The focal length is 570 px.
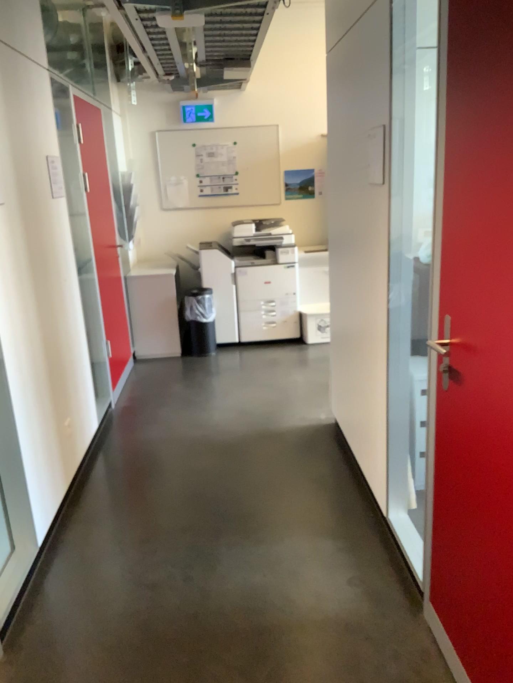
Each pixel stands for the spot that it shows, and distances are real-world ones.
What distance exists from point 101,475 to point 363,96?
2330mm

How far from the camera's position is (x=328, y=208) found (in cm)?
282

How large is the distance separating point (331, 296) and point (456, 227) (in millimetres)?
1600

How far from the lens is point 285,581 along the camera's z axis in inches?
88.8

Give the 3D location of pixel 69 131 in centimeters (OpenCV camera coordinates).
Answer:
(-107, -117, 329)

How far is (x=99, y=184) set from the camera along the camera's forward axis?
418 centimetres

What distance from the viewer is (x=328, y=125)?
2.67 meters

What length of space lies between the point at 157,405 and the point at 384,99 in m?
2.63

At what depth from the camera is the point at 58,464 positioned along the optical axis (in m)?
2.76

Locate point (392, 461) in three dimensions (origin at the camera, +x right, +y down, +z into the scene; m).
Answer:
(0.57, 0.53, 2.39)

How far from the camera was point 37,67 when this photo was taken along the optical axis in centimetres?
280

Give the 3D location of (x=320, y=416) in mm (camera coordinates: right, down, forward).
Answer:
(429, 542, 3773)

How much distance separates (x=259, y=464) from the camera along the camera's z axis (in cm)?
317

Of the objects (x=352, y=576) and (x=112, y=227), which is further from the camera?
(x=112, y=227)

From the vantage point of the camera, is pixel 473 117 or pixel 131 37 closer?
pixel 473 117

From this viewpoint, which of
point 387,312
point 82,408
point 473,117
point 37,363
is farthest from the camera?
point 82,408

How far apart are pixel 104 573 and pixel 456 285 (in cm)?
182

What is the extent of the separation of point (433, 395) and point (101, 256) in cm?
295

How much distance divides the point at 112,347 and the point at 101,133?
5.42ft

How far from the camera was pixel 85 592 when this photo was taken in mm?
2260

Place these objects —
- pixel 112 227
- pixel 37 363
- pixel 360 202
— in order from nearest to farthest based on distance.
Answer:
pixel 37 363, pixel 360 202, pixel 112 227

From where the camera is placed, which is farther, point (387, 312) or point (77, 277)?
point (77, 277)

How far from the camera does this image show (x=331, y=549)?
7.97 ft
